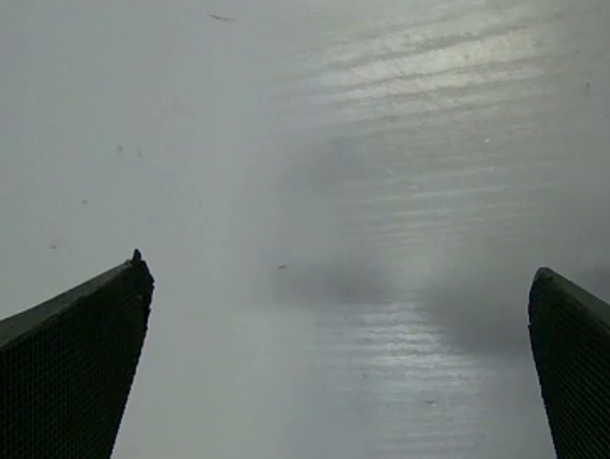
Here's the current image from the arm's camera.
What is the depth value of the spot at pixel (162,318)? Round it.
Answer: 24 cm
depth check: the spot at pixel (578,113) vs the spot at pixel (321,340), which is farther
Answer: The spot at pixel (321,340)
Camera-to-spot at pixel (330,290) range? Round it.
Answer: 22 cm
